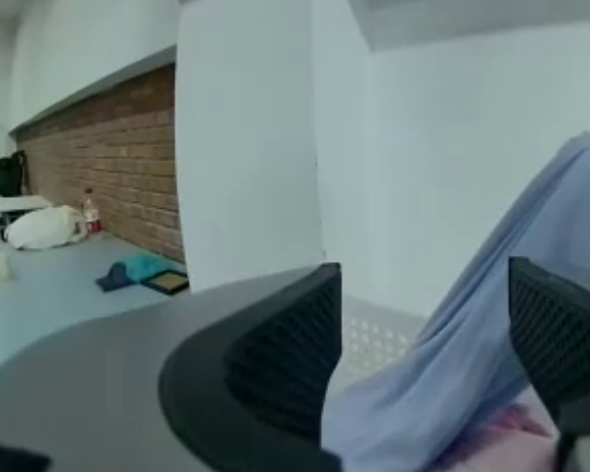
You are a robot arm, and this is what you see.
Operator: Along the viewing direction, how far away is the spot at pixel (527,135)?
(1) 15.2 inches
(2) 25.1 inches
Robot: 1
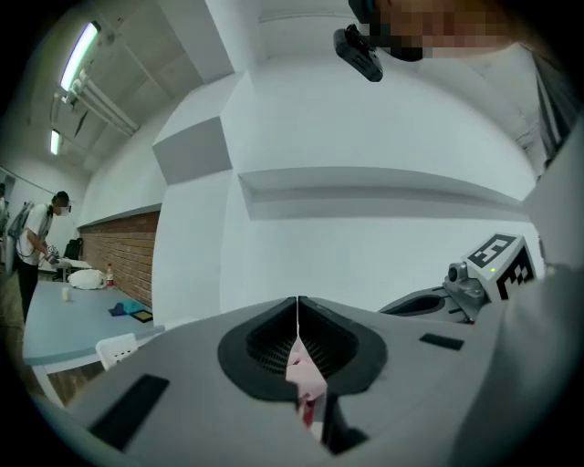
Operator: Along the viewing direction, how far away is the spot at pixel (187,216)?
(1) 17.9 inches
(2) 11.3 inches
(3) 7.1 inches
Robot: 1
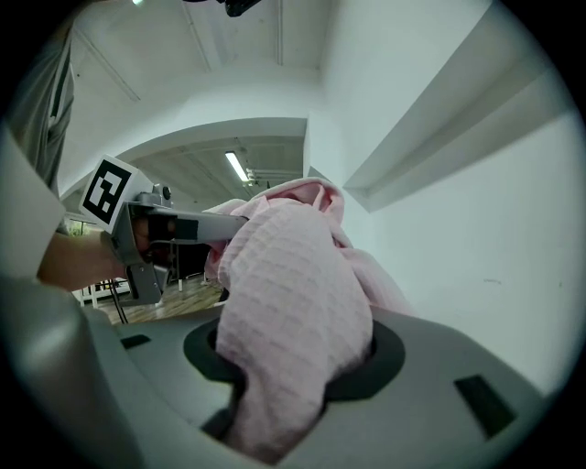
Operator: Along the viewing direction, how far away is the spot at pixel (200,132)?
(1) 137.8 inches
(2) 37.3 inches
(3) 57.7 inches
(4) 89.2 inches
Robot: 2
